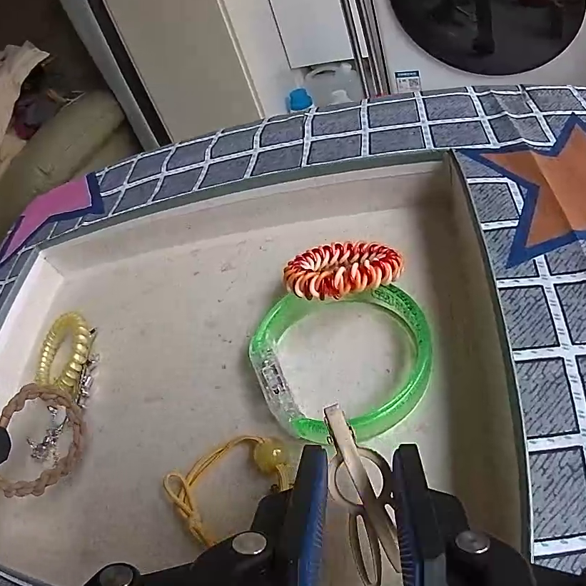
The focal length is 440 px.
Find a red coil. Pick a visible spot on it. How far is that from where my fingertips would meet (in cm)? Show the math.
Where the fingertips would meet: at (359, 470), depth: about 12.9 cm
Red coil: at (334, 270), depth: about 17.2 cm
Forward = object depth - fingertip depth = 17.2 - 12.9 = 4.3 cm
Right of the fingertips: about -1.0 cm
Down from the fingertips: about -6.8 cm
Distance = sqrt(forward^2 + right^2 + down^2) = sqrt(4.3^2 + (-1.0)^2 + (-6.8)^2) = 8.1 cm
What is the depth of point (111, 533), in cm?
16.2
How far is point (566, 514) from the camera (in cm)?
13.6
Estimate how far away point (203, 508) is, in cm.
16.1
